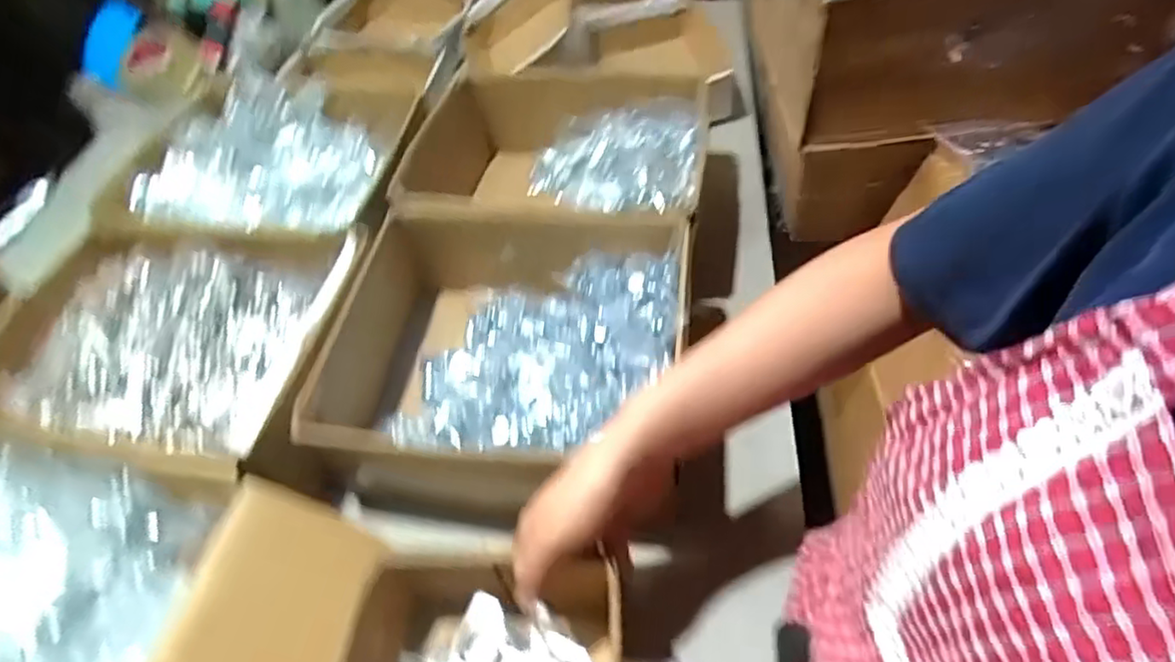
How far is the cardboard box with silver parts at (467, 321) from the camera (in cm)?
60.9
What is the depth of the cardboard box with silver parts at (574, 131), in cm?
79.6
